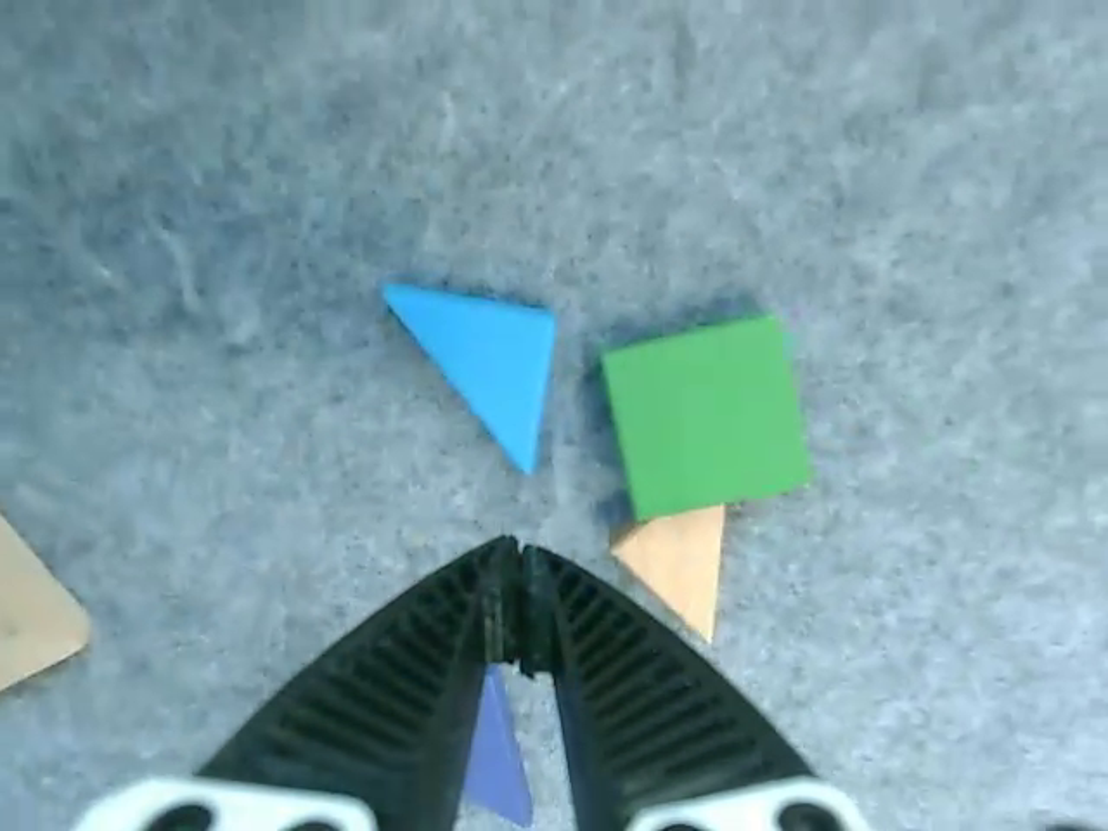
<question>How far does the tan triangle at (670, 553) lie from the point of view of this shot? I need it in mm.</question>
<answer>Close to 169 millimetres.</answer>
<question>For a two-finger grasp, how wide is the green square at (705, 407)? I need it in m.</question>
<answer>My estimate is 0.036 metres.</answer>
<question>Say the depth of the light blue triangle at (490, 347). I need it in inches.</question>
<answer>Somewhere near 6.1 inches.</answer>
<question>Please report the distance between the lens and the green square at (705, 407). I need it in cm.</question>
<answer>15.4 centimetres.</answer>
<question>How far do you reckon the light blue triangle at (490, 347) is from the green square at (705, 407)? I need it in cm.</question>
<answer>Around 4.4 centimetres.</answer>
